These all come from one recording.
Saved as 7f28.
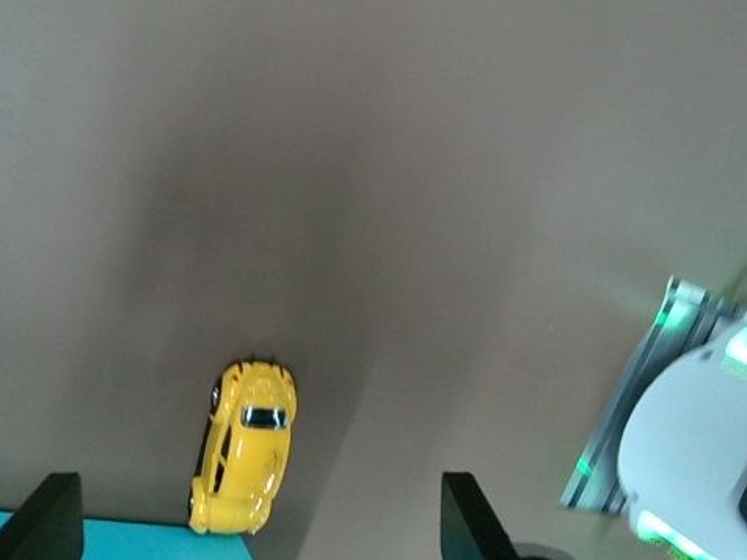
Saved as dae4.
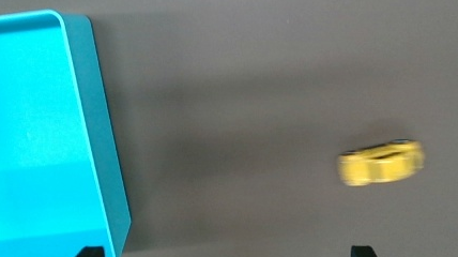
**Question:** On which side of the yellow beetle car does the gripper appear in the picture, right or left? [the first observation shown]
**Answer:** right

